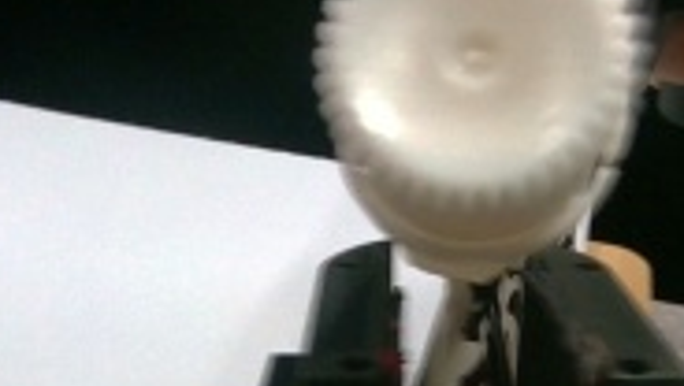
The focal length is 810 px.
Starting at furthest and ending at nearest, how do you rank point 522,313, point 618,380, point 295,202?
point 295,202, point 522,313, point 618,380

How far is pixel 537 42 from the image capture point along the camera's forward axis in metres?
0.077

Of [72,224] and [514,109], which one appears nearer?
[514,109]

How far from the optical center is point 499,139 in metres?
0.076

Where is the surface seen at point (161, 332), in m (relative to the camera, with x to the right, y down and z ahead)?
(-0.086, 0.067, 0.386)

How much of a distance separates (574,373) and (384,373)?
0.062ft

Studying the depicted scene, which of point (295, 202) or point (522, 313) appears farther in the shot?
point (295, 202)

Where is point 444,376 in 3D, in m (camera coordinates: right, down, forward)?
(0.011, 0.021, 0.088)

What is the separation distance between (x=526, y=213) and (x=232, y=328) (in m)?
0.330

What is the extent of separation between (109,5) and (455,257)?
4.249ft

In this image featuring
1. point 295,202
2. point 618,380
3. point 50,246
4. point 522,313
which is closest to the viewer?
point 618,380

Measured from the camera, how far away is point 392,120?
0.251 ft

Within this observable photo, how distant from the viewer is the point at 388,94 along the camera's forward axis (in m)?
0.077

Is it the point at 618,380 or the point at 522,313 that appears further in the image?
the point at 522,313

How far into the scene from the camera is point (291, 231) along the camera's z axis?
1.578 ft

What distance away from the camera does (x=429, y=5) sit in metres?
0.078

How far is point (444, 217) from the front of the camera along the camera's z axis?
76 millimetres

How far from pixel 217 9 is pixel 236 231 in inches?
31.33

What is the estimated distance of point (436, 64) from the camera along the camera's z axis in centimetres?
7.8

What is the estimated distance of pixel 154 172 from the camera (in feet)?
1.789

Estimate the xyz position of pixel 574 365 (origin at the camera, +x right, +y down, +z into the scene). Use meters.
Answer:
(0.023, 0.017, 0.078)

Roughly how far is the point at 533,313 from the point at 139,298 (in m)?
0.343

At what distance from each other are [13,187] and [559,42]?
493mm
